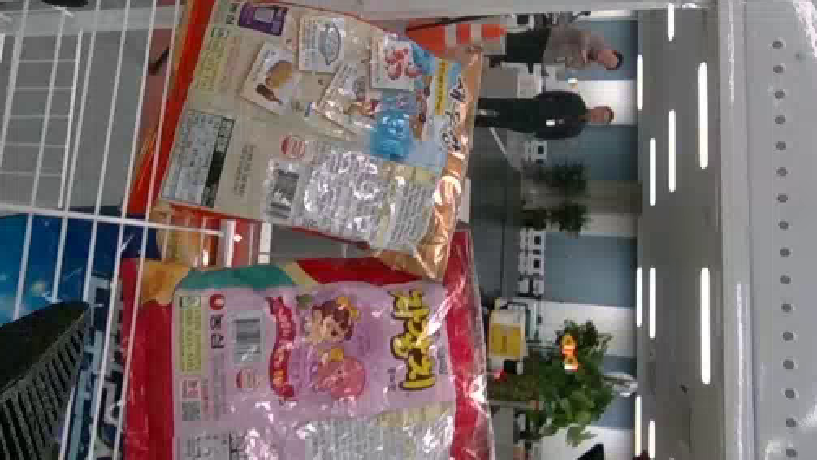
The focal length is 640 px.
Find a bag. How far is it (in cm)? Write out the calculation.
Pixel: (301, 389)
Edges: (129, 402), (483, 373)
Apparent size = sqrt((483 - 129)**2 + (402 - 373)**2) = 355 px
True size ~ 22.7 cm
Depth = focal length * true size / apparent size = 640 * 22.7 / 355 = 40.9 cm
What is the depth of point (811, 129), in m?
0.38
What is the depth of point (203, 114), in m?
0.41
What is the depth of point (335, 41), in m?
0.42
